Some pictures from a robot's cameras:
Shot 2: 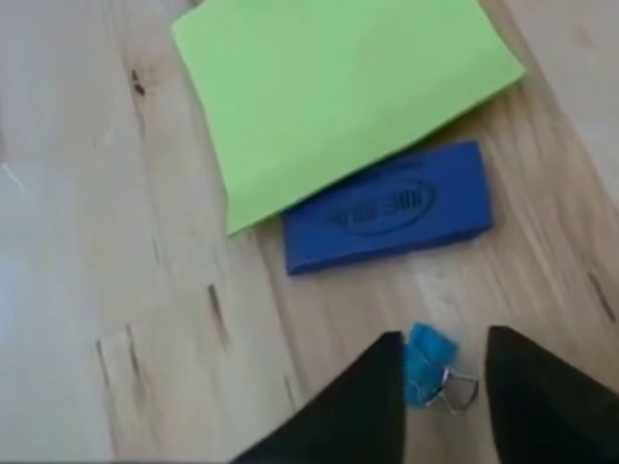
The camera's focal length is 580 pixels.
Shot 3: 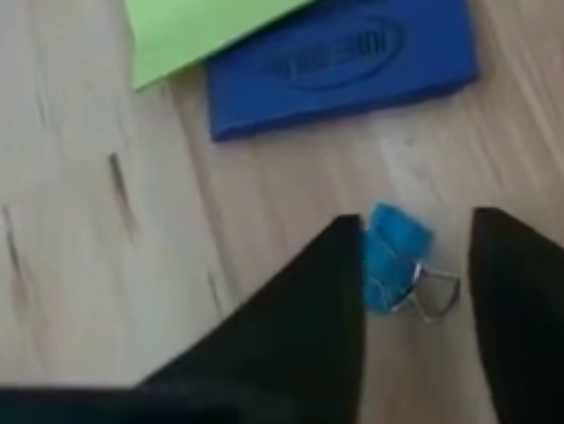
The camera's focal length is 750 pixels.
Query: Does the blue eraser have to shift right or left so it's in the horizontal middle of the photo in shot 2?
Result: left
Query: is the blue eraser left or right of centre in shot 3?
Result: right
